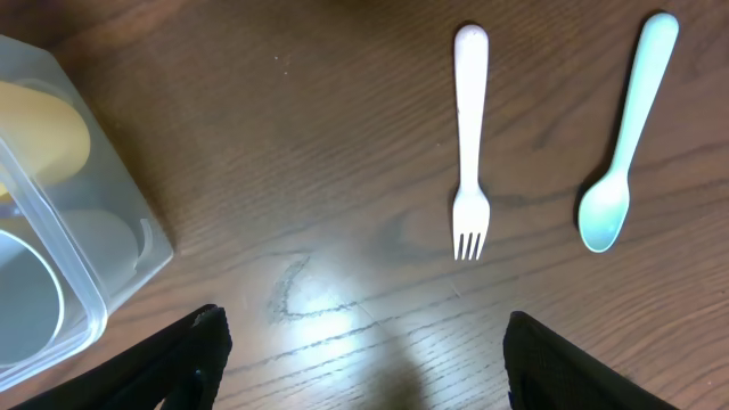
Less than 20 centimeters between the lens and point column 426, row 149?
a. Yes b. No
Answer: b
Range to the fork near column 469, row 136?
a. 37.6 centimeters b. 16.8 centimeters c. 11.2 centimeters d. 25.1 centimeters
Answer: d
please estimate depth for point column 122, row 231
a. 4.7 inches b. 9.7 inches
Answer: b
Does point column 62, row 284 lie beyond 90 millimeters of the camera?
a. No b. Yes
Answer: b
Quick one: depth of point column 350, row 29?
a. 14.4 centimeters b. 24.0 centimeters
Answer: b
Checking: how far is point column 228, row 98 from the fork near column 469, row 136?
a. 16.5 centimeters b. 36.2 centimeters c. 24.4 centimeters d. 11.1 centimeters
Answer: a
